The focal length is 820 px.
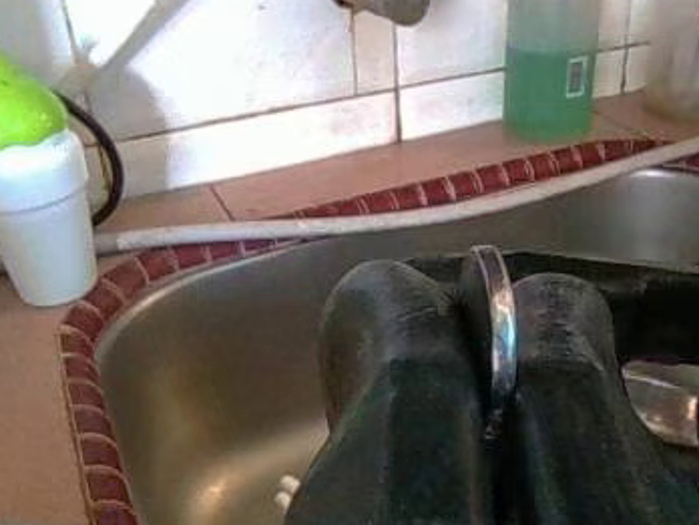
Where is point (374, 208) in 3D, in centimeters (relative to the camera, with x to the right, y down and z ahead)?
(1.5, -3.1, 47.4)

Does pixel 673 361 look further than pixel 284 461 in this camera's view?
No

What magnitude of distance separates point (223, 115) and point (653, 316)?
37.4 centimetres

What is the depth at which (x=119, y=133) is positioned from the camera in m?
0.477

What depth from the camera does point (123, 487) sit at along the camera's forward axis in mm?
302

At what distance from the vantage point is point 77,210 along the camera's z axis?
384 millimetres

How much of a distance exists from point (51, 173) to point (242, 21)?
0.167m

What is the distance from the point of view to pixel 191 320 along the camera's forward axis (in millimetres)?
422

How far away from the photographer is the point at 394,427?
0.214 ft

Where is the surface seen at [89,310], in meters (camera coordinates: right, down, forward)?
(-0.123, 0.023, 0.394)

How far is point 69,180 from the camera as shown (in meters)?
0.373

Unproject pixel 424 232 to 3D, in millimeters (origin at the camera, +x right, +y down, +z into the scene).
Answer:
(44, -17, 468)

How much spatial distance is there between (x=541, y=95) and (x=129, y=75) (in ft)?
0.838

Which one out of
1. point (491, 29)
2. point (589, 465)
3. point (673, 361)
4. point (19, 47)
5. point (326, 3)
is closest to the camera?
point (589, 465)

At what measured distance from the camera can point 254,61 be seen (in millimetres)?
491

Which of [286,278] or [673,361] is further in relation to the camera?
[286,278]

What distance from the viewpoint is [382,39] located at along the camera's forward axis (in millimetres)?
520

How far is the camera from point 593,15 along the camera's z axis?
20.18 inches

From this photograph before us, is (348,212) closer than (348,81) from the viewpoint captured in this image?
Yes

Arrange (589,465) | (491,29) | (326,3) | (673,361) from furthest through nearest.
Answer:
1. (491,29)
2. (326,3)
3. (673,361)
4. (589,465)

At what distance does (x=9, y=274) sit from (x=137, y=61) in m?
0.136

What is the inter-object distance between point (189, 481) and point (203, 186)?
183mm

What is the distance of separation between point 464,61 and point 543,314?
1.612ft
